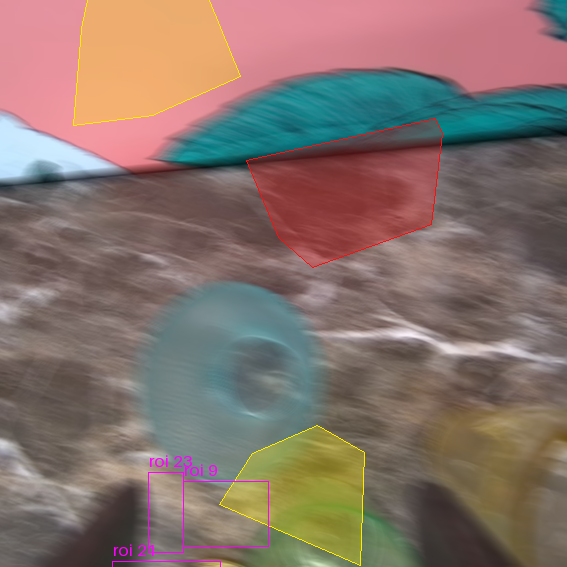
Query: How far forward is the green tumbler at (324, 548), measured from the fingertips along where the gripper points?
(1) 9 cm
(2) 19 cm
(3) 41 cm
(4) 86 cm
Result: 1
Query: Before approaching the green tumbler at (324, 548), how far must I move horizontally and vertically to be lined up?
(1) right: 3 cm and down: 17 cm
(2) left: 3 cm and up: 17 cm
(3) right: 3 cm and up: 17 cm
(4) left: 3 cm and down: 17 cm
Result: 1
